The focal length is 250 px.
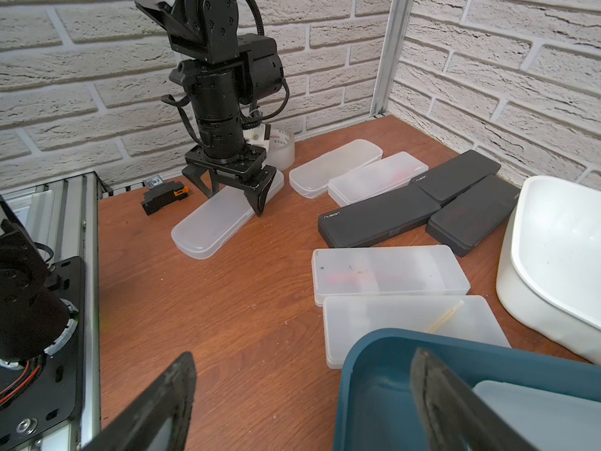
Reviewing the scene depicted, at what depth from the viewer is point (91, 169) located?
49.3 cm

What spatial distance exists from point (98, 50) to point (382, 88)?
2.127 feet

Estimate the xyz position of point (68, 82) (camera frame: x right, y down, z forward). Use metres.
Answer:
(-0.364, -0.210, 0.402)

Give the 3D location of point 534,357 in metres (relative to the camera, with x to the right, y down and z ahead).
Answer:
(0.199, 0.104, 0.212)

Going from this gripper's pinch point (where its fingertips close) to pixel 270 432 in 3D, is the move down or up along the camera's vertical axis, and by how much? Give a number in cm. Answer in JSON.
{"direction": "down", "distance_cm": 13.0}

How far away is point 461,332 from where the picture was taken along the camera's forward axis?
0.280 metres

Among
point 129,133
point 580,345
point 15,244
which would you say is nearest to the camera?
point 15,244

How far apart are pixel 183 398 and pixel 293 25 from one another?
24.54 inches

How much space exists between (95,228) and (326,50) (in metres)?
0.578

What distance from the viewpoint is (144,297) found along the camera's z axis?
1.079 feet

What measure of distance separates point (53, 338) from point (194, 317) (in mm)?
134

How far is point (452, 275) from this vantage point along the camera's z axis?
1.072 ft

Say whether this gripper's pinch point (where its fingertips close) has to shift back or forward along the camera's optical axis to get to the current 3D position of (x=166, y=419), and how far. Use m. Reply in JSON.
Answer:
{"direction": "back", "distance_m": 0.021}

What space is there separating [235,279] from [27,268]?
0.194 metres

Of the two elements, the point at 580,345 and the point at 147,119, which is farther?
the point at 147,119

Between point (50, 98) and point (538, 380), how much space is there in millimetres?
705

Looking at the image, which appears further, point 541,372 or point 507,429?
point 541,372

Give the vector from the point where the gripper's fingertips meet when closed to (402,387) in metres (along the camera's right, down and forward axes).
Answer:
(0.100, 0.103, 0.159)

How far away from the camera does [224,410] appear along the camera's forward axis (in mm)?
250

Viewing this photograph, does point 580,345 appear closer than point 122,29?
Yes

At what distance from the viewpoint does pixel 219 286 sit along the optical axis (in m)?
0.339

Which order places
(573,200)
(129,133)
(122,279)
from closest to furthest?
1. (122,279)
2. (573,200)
3. (129,133)

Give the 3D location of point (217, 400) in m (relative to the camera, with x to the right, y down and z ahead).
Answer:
(-0.082, 0.162, 0.256)

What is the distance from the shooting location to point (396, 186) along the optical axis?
456 millimetres

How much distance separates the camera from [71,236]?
0.389 meters

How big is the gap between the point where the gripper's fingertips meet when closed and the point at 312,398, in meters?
0.196

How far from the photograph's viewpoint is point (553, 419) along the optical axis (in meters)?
0.209
